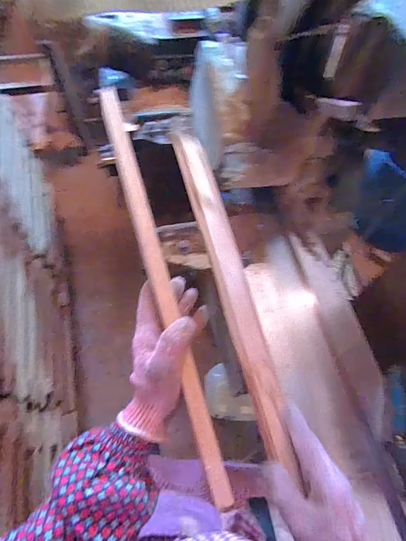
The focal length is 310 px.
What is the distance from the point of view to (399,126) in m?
0.839

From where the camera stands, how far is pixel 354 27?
533 millimetres

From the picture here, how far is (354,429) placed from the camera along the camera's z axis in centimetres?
51.5

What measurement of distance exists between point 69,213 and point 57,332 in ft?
3.492

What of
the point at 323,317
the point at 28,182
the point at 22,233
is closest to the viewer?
the point at 323,317

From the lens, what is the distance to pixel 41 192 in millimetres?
1275

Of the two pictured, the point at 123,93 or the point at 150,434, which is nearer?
the point at 150,434

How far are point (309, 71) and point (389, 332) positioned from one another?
1.689 ft

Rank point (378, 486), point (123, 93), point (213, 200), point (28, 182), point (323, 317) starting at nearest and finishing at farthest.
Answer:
point (213, 200) → point (378, 486) → point (323, 317) → point (123, 93) → point (28, 182)

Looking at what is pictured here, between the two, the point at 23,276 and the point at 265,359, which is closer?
the point at 265,359

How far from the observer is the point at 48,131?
1.783 metres

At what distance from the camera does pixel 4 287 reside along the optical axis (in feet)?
2.603

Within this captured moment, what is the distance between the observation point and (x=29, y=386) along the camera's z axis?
2.753ft

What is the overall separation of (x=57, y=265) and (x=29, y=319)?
1.720ft

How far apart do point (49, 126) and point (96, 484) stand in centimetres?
195.5

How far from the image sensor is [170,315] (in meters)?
0.348

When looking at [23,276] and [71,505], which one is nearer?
[71,505]

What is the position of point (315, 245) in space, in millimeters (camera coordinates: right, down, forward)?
(240, -53, 659)

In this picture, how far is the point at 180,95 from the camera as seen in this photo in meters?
0.946

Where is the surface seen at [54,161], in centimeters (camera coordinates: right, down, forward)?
(-88.8, -65.0, 184.9)

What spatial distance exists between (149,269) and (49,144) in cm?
182.5

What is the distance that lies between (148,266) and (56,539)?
0.261 meters

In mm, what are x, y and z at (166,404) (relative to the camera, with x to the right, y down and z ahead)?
(-37, 138, 319)
